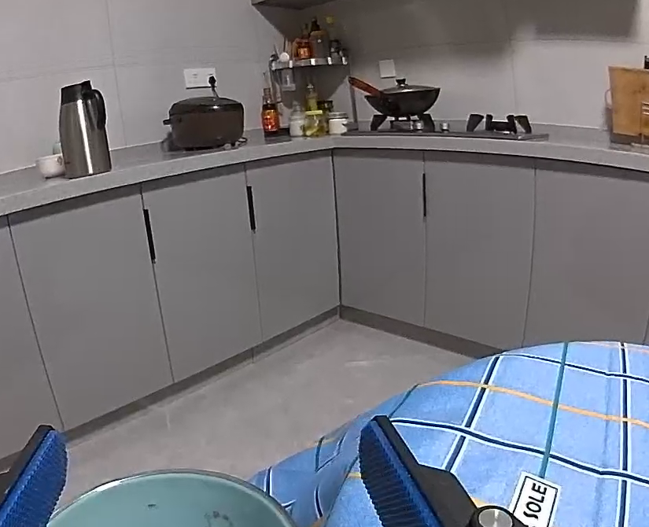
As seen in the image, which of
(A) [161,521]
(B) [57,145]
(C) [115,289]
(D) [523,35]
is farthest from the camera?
(D) [523,35]

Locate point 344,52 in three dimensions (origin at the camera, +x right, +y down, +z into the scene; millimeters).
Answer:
(145, -1077, 2339)

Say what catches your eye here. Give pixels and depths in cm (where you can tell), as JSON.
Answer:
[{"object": "blue checked cloth", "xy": [608, 495]}, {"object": "flask", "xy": [85, 129], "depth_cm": 114.3}, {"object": "bowl", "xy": [136, 518], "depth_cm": 37.0}]

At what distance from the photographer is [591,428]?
389mm

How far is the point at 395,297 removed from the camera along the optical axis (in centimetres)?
189.4

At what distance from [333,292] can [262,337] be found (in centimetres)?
41.2

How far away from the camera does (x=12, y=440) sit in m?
1.076

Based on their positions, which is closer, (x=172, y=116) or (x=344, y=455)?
(x=344, y=455)

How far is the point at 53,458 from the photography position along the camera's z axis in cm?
9.5

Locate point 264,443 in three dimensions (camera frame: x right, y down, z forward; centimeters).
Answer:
(-16.0, 51.8, 133.2)

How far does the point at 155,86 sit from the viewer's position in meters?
1.864

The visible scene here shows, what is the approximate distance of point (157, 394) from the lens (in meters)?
1.469

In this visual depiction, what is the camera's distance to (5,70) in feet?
4.499

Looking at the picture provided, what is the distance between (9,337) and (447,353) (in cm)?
148.2

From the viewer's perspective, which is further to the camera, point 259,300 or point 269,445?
point 259,300

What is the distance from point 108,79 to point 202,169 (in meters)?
0.697

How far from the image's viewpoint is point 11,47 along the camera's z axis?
4.499ft

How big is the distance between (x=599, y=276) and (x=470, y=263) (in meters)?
0.467
